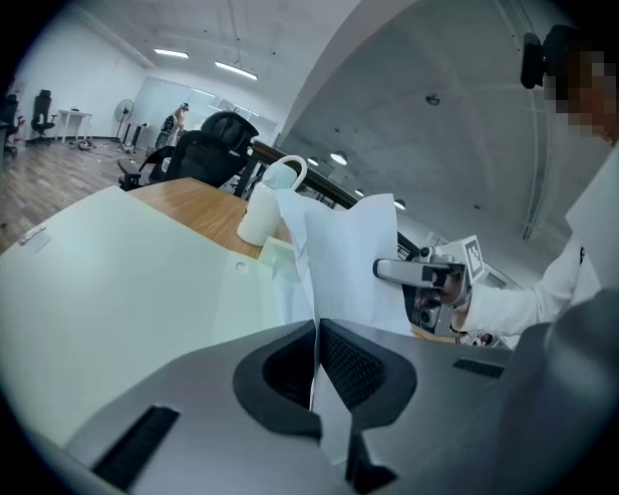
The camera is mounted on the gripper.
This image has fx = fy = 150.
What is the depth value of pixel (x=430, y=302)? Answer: 7.2 in
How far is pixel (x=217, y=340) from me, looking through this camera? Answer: 4.7 in
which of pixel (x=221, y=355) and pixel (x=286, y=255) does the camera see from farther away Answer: pixel (x=286, y=255)
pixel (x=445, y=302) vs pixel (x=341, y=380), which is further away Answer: pixel (x=445, y=302)
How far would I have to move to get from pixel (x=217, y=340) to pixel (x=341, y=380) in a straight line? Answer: 4.6 in
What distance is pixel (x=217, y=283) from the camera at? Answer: 7.1 in
